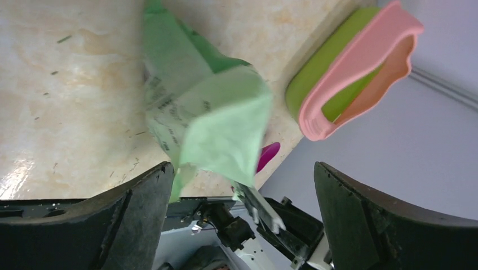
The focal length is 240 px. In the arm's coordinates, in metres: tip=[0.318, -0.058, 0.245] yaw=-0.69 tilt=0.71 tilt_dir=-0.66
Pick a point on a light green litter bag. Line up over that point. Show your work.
Light green litter bag: at (209, 95)
Where the gripper would land: (104, 30)
Error right in the image ≈ 0.033 m
Error up in the image ≈ -0.013 m
Image right, in the arm's axes = (cos(yaw), sin(yaw)) = (cos(-0.69), sin(-0.69)) = (0.771, -0.637)
Image up, in the arm's axes = (-sin(yaw), cos(yaw)) = (0.637, 0.771)
Move = error right × image right + error up × image up = 0.033 × (0.771, -0.637) + (-0.013) × (0.637, 0.771) = (0.017, -0.031) m
New position = tip + move = (0.318, -0.058) + (0.017, -0.031) = (0.335, -0.089) m
Distance to move = √(0.017² + (-0.031)²) = 0.035 m
Lined up to begin with (within 0.02 m)? 0.035 ≥ 0.02, so no
